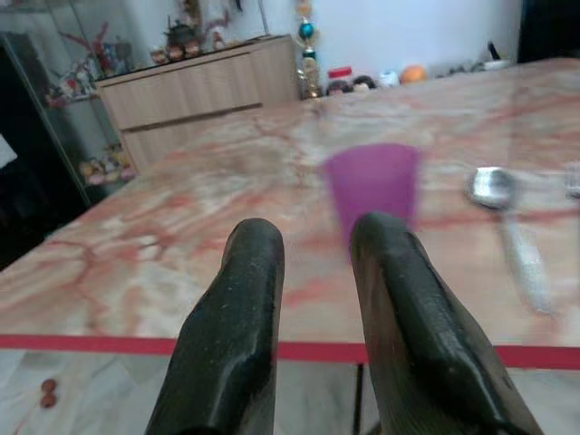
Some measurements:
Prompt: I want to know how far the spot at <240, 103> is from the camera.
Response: ~117.3 cm

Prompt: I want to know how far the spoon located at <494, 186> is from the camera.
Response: ~33.3 cm

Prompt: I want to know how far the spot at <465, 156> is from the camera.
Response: ~44.6 cm

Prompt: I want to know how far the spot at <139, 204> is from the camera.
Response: ~52.7 cm

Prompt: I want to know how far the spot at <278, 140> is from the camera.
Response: ~69.0 cm

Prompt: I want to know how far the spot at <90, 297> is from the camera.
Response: ~33.2 cm

